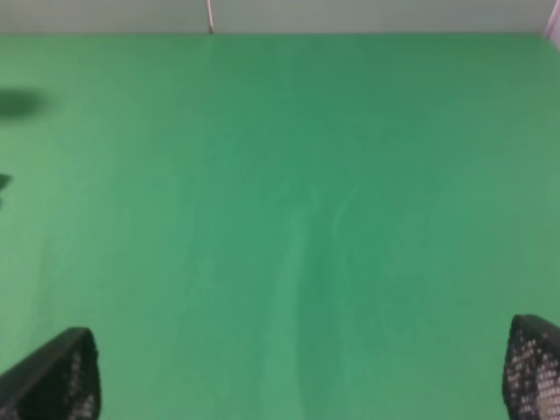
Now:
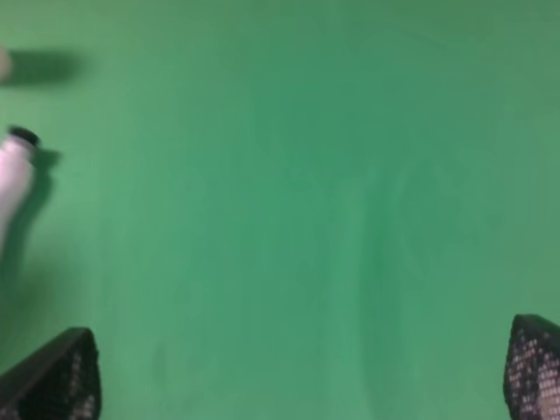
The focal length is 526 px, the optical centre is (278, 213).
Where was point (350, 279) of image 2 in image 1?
[291, 301]
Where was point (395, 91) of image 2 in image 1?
[335, 142]
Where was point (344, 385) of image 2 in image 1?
[283, 401]
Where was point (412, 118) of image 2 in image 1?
[350, 165]
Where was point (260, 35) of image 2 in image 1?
[213, 92]
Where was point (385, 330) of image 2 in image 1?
[324, 348]
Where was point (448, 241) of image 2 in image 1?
[383, 268]
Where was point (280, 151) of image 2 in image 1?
[228, 188]
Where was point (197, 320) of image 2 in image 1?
[135, 339]
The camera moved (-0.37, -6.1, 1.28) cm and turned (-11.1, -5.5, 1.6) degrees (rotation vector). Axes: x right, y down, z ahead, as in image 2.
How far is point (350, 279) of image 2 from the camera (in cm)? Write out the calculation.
In image 1: (291, 301)
Lens distortion: small
Without the rotation = (291, 301) rotated by (11.1, 5.5, -1.6) degrees = (342, 197)
Shift in y = 197 - 279 = -82 px
Pixels from centre = 197 - 213 = -16 px
Depth = (focal length · move down - pixels from centre · move ahead) / shift = (526 · (-6.1) - (-16) · 1.28) / (-82) = (-3208.6 - (-20.48)) / (-82) = -3188.12 / (-82) = 38.9 cm
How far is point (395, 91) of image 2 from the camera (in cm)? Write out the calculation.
In image 1: (335, 142)
Lens distortion: small
Without the rotation = (335, 142) rotated by (11.1, 5.5, -1.6) degrees = (387, 30)
Shift in y = 30 - 91 = -61 px
Pixels from centre = 30 - 213 = -183 px
Depth = (focal length · move down - pixels from centre · move ahead) / shift = (526 · (-6.1) - (-183) · 1.28) / (-61) = (-3208.6 - (-234.24)) / (-61) = -2974.36 / (-61) = 48.8 cm
